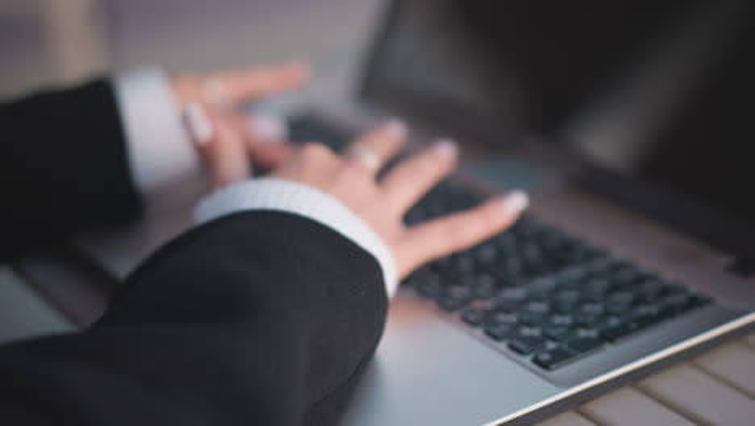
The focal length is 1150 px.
Query: Give me the depth of the laptop keyboard near (534, 281). Use a full sentence.
Result: Seen from the camera, the laptop keyboard near (534, 281) lies at a depth of 0.606 meters.
Query: Where along the depth axis is the white shirt cuff near (300, 207), counting from the camera? Use a full sentence.
Result: The distance from the camera to the white shirt cuff near (300, 207) comes out to 0.559 meters.
